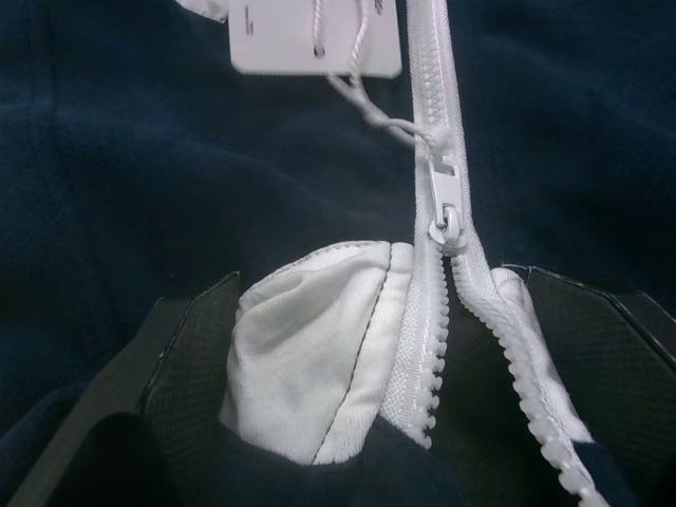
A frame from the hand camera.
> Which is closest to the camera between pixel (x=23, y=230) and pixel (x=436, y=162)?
Pretty sure it's pixel (x=23, y=230).
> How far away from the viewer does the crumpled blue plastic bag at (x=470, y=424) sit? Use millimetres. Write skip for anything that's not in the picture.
skip
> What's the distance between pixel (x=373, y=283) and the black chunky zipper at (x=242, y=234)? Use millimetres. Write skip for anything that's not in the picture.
skip
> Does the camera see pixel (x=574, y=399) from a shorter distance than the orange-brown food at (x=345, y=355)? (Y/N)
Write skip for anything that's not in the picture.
skip
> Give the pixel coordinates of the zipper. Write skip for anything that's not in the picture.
(x=433, y=211)
